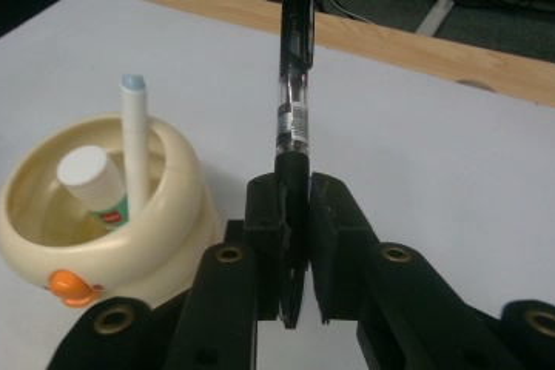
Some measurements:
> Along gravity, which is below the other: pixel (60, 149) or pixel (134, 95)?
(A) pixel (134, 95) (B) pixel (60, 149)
(B) pixel (60, 149)
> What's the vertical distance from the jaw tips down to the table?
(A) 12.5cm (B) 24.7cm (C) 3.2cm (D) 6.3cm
(A) 12.5cm
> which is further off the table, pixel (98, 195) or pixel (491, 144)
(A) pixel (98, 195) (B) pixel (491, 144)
(A) pixel (98, 195)
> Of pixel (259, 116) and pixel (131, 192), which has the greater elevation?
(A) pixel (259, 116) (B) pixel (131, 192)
(B) pixel (131, 192)
